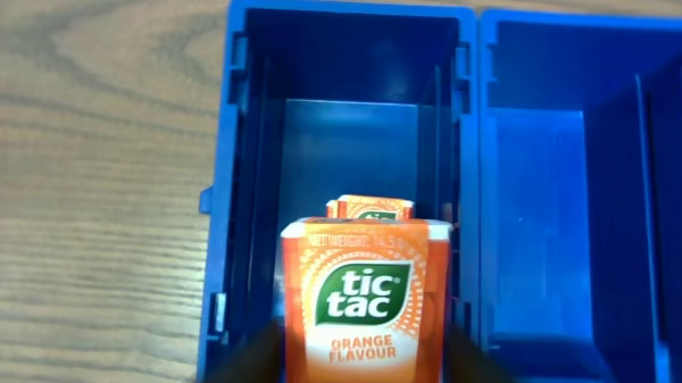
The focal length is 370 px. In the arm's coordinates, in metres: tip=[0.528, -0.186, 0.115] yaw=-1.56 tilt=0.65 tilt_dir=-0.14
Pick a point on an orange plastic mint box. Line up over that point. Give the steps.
Orange plastic mint box: pixel (363, 318)
Spot straight below the gripper: (356, 341)
Gap right in the image ~ 0.001 m
Gap up in the image ~ 0.006 m
Image right, in the arm's axes = (cos(yaw), sin(yaw)) = (cos(-1.56), sin(-1.56)) = (0.011, -1.000)
Image up, in the arm's axes = (-sin(yaw), cos(yaw)) = (1.000, 0.011)
Move = gap right * image right + gap up * image up = 0.001 * (0.011, -1.000) + 0.006 * (1.000, 0.011) = (0.006, -0.001) m
New position = tip + move = (0.528, -0.186) + (0.006, -0.001) = (0.534, -0.187) m
Distance to move = sqrt(0.006**2 + (-0.001)**2) = 0.006 m
Lined up before moving (within 0.02 m)? 0.006 < 0.02, so yes
